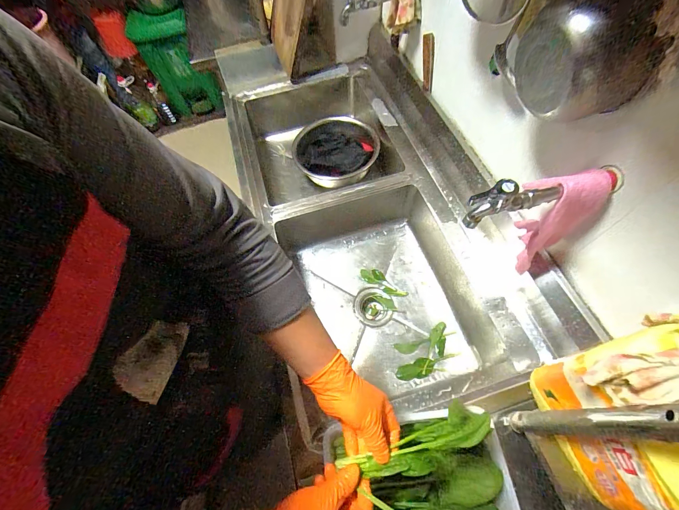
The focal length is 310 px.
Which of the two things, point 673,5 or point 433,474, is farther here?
point 433,474

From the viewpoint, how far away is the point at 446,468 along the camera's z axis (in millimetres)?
514

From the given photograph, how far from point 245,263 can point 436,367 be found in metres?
0.643

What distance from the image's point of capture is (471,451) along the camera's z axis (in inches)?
20.50

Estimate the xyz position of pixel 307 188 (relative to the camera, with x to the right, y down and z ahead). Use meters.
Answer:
(-0.119, -0.245, 1.148)

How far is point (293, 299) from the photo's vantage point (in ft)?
1.290

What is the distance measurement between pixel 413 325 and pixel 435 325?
61mm

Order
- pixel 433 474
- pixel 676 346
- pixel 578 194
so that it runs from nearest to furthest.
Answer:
1. pixel 676 346
2. pixel 578 194
3. pixel 433 474

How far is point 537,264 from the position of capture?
68.8 centimetres

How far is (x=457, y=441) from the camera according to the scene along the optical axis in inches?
16.75

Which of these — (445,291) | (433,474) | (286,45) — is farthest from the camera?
(286,45)

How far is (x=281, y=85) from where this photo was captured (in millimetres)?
1114

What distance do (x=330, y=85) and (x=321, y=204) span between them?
0.652 m

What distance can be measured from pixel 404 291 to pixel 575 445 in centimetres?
53.3

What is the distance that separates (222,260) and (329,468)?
1.039 ft

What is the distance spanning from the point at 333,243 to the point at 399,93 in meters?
0.559

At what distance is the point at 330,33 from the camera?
1083 millimetres

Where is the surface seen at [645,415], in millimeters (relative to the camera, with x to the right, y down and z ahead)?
(292, 153, 296)

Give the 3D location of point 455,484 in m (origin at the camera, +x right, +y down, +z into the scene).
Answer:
(0.185, 0.366, 0.497)

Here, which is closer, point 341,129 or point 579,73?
point 579,73

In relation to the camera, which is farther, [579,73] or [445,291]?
[445,291]

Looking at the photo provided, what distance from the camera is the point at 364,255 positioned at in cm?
99.2

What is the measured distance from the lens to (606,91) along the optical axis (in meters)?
0.400
